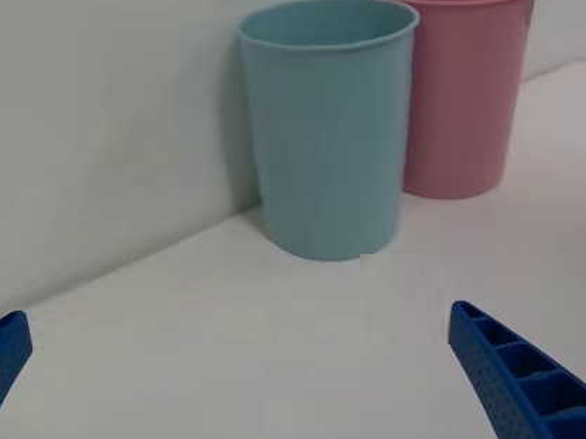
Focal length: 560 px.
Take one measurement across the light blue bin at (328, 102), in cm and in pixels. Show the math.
True size ≈ 14.2 cm
Edges: (253, 128), (405, 128)
Size in the image = 405 - 253 = 152 px
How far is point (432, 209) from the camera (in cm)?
62.1
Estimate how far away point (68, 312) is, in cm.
53.7
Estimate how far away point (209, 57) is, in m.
0.550
